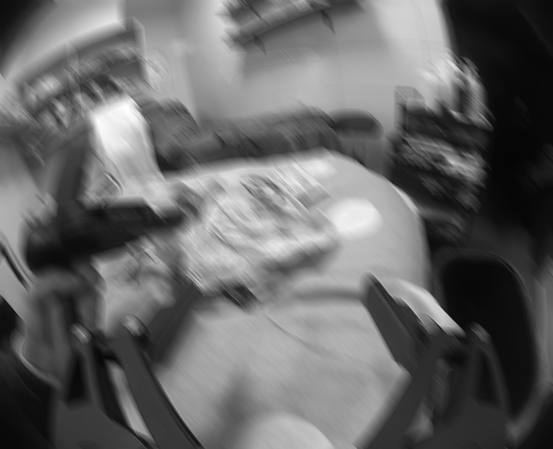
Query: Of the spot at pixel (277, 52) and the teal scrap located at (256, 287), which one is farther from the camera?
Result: spot at pixel (277, 52)
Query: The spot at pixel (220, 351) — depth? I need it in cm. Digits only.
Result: 15
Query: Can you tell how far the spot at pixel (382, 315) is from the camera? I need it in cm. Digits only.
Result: 9
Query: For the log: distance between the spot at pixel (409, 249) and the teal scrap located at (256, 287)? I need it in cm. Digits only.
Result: 19
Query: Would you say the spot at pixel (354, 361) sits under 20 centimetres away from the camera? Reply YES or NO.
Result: YES
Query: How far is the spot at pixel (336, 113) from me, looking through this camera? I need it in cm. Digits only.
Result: 127
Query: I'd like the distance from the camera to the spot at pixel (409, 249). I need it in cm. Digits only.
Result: 23
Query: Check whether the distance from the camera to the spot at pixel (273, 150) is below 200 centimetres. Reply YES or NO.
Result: YES
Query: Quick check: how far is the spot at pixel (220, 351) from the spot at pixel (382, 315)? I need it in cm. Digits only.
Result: 13
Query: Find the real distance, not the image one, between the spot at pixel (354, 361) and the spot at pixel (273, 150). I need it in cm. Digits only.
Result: 97
